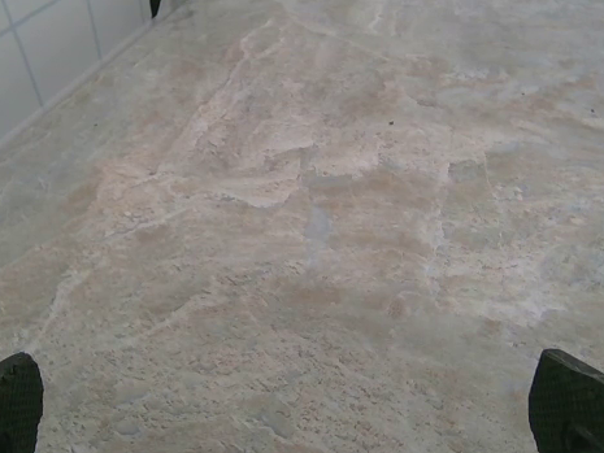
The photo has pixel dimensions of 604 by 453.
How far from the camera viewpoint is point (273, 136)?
273 millimetres

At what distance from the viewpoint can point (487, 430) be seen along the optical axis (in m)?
0.158

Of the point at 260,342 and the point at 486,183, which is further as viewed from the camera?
the point at 486,183

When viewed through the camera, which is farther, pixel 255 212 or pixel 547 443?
pixel 255 212

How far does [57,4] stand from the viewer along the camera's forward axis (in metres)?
0.363

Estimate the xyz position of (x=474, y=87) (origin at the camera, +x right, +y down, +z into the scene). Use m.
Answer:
(0.105, -0.085, 0.312)

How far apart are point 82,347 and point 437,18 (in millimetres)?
347

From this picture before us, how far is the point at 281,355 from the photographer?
0.577 feet

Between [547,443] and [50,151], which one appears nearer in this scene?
[547,443]

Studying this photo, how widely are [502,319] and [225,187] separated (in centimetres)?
13.2

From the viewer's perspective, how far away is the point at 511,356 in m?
0.177

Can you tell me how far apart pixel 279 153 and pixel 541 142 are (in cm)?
13.7

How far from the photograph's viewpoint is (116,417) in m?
0.159

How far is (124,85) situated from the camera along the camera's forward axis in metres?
0.315

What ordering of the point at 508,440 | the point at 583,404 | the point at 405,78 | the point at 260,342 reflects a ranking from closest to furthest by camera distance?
the point at 583,404, the point at 508,440, the point at 260,342, the point at 405,78

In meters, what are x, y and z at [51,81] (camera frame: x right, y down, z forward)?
(-0.192, -0.111, 0.374)

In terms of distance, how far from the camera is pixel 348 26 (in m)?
0.380

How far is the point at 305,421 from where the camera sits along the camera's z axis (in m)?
0.159

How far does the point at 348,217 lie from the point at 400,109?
3.89 inches

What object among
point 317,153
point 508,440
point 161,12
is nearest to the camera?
point 508,440

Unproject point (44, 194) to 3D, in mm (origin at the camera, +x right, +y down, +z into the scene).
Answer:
(-123, -16, 237)

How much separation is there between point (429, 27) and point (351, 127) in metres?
0.154

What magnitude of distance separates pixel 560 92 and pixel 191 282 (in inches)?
9.78
